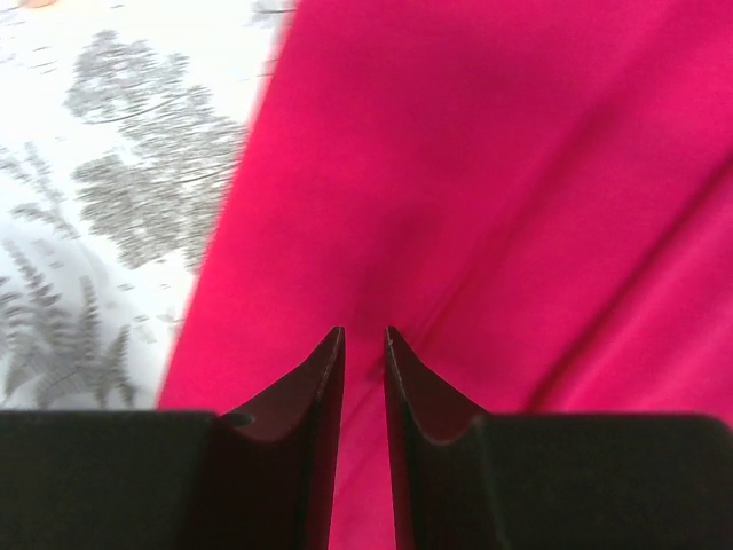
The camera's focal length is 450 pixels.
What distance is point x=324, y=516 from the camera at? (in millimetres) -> 81
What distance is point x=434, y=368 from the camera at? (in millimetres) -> 173
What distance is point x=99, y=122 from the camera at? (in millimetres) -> 171
